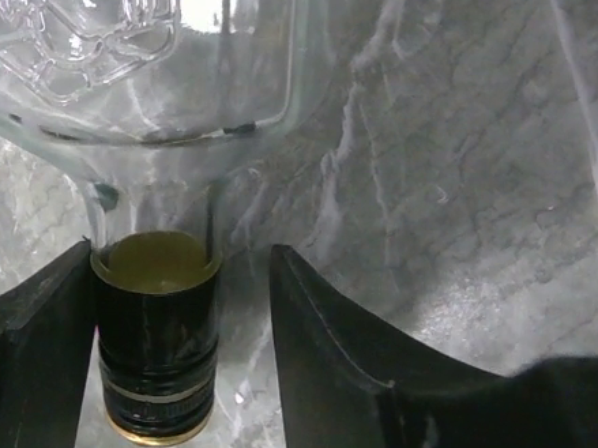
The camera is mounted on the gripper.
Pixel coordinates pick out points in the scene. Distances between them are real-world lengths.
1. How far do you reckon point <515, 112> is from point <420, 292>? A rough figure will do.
0.05 meters
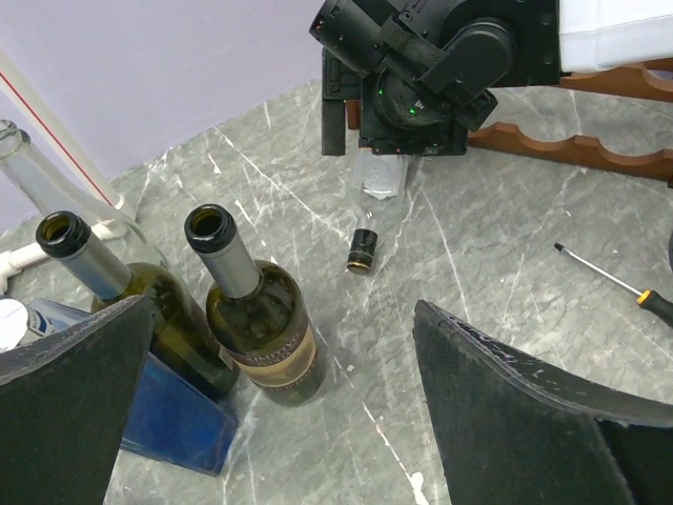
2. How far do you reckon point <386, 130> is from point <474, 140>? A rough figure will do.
0.26 meters
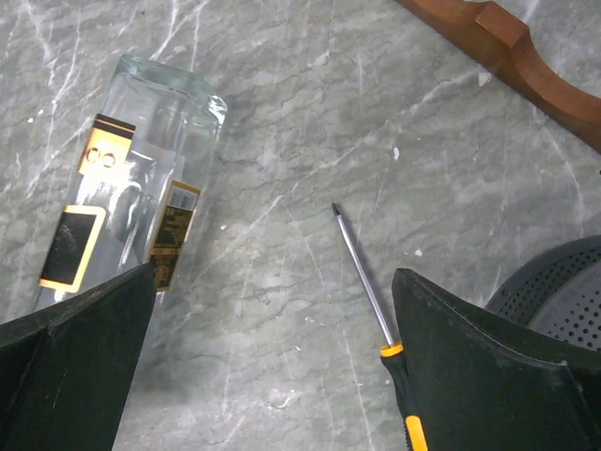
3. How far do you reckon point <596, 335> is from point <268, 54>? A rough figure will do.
0.26 meters
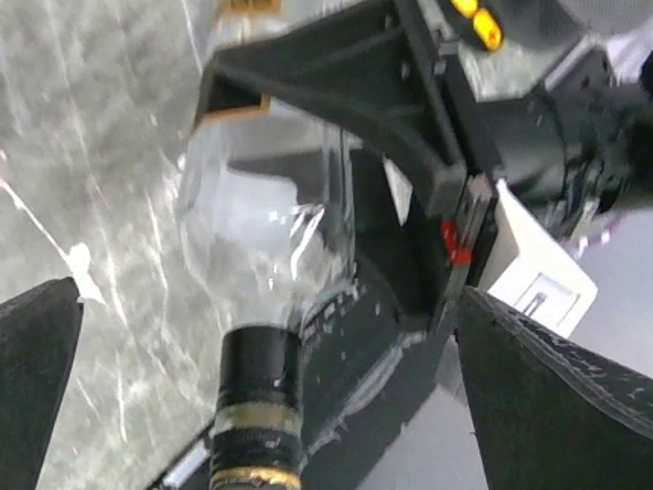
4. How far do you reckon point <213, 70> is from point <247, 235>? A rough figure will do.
0.07 meters
